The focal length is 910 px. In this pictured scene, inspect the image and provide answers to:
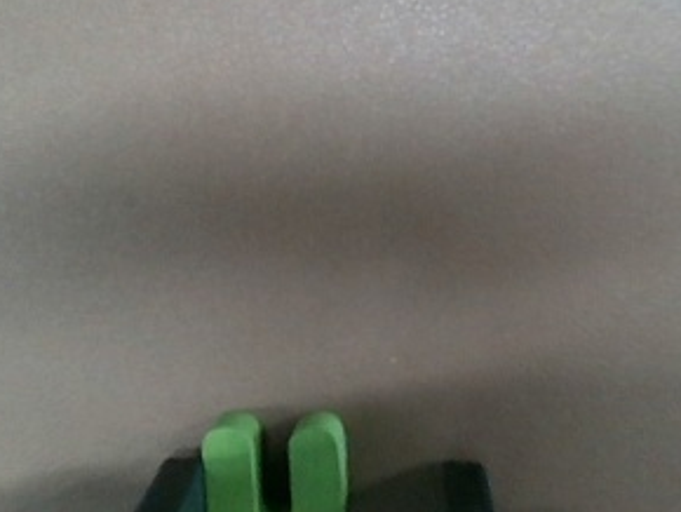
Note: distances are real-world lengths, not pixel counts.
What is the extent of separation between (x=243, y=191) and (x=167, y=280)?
20 mm

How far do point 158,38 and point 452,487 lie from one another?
0.288 feet

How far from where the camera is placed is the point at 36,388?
164 millimetres

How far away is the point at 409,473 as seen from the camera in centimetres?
15.8

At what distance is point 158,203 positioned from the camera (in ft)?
0.511

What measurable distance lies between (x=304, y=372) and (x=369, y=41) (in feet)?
0.187

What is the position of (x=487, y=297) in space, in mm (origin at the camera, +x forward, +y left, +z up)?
(151, -25, -7)

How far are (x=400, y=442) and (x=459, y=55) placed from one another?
2.60 inches

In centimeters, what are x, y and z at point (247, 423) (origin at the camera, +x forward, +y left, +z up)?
(15.6, 1.5, -2.8)

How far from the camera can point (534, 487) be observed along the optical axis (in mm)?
156

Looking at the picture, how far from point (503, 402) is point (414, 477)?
2.0cm

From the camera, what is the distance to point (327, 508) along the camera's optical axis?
15.1 cm

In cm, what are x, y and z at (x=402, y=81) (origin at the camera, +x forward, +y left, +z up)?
(14.7, -1.0, 2.9)

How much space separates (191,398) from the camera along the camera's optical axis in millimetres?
161

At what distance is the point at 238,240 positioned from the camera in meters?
0.155

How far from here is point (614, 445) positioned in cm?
15.3

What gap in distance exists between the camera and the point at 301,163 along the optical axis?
0.151 m

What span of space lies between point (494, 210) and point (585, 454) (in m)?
0.044
